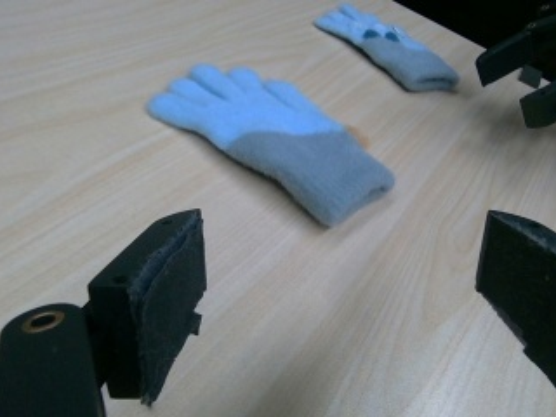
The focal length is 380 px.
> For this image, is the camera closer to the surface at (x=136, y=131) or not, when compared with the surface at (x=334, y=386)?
no
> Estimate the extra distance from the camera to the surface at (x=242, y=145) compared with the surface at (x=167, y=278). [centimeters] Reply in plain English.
Behind the surface at (x=167, y=278), at a greater camera distance, sits the surface at (x=242, y=145), by 11.2 centimeters.
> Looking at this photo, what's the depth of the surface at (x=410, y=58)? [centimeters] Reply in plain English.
The camera sees the surface at (x=410, y=58) at a depth of 29.3 centimeters.
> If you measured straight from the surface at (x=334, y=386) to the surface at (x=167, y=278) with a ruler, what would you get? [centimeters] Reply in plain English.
Straight-line distance, the surface at (x=334, y=386) to the surface at (x=167, y=278): 8.4 centimeters.
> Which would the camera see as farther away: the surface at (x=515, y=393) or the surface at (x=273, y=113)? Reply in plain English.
Measured from the camera, the farther of the surface at (x=515, y=393) and the surface at (x=273, y=113) is the surface at (x=273, y=113).
